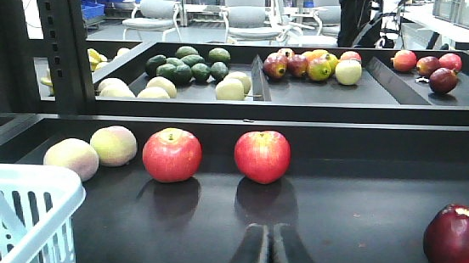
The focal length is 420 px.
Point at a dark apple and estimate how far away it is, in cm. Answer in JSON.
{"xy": [172, 151], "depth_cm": 69.3}
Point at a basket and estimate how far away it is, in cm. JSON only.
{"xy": [40, 196], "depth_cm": 43.8}
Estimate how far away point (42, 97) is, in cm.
93.1
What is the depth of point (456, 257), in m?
0.497
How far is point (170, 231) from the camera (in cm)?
60.3
